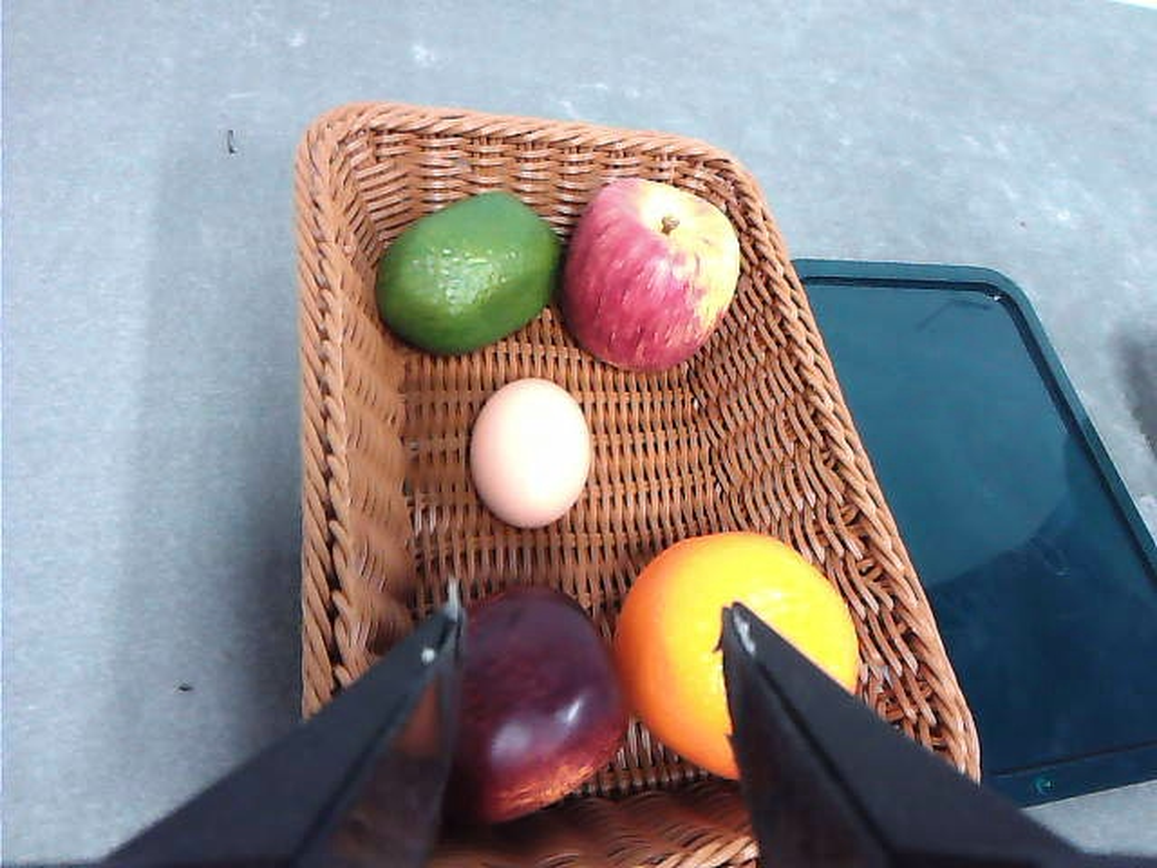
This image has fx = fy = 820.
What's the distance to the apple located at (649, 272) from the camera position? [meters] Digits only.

0.309

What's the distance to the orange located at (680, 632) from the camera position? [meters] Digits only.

0.247

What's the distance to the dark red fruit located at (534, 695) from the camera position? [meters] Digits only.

0.221

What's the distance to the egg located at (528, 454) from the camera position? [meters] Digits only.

0.287

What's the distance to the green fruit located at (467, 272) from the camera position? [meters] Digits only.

0.302

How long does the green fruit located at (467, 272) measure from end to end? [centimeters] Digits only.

7.6

